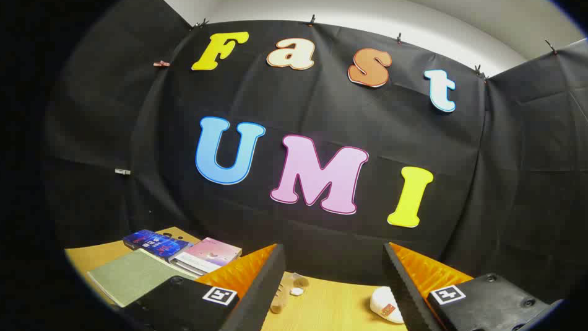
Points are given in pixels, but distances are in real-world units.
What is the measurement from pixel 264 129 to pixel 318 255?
2.210 feet

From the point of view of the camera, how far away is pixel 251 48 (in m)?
0.929

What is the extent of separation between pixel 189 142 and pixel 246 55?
1.963 ft

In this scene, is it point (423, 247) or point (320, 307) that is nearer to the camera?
point (320, 307)

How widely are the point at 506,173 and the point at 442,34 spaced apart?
3.530 ft

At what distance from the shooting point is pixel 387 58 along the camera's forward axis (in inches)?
31.63

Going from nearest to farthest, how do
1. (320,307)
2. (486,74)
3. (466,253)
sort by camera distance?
(320,307) → (466,253) → (486,74)

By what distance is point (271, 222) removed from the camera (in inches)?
33.87

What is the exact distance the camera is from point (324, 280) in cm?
69.3

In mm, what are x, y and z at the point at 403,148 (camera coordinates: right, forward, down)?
(464, 778, -85)

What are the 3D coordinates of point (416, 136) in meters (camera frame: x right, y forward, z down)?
(0.536, 0.771, -0.149)

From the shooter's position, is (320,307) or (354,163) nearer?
(320,307)

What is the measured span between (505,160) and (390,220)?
0.665 metres

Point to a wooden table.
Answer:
(338, 322)

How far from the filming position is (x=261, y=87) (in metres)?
0.902

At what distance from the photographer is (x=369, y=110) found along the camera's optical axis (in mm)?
810

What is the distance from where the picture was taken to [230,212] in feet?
2.951

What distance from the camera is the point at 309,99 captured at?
2.810ft
